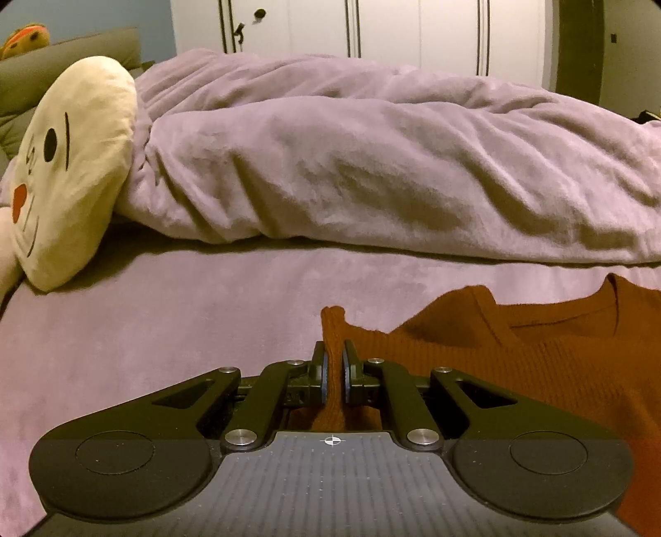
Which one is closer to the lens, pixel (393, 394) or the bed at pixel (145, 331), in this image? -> pixel (393, 394)
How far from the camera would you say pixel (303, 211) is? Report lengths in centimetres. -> roughly 29 cm
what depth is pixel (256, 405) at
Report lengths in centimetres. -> roughly 7 cm
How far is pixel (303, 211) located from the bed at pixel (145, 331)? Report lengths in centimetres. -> roughly 19 cm
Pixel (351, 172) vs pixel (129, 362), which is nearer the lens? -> pixel (129, 362)
